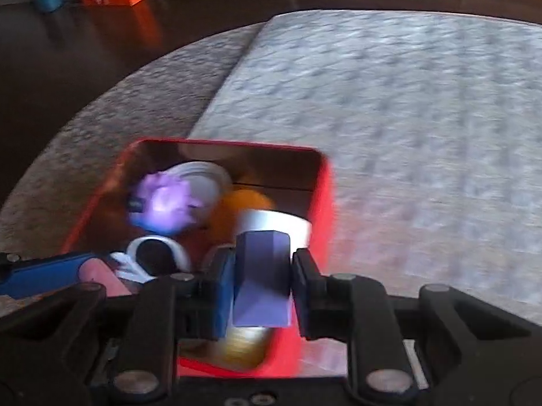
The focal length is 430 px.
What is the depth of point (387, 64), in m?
0.502
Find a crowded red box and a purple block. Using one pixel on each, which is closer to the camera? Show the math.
Crowded red box: pixel (320, 203), depth ≈ 29.8 cm
Purple block: pixel (262, 281), depth ≈ 13.0 cm
Comparison: 13.0 < 29.8
Closer to the camera: purple block
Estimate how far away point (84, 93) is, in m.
1.641
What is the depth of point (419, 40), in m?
0.529
